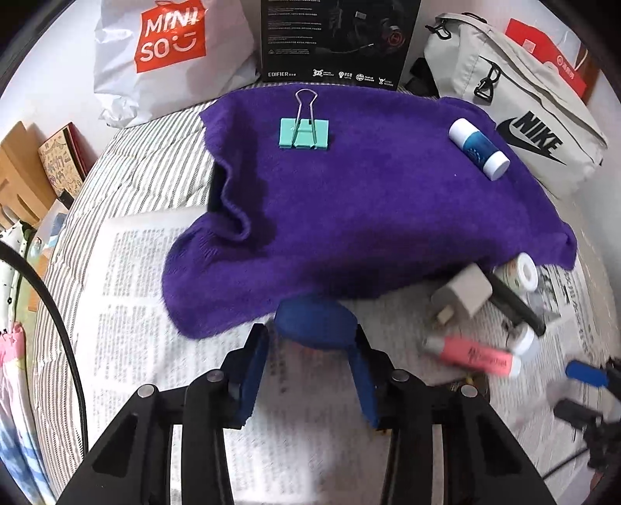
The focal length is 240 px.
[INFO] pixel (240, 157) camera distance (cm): 15.8
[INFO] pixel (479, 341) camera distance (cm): 12.6
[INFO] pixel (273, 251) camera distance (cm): 14.3
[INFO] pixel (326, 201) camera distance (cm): 16.2
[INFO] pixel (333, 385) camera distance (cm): 11.6
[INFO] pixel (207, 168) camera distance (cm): 18.3
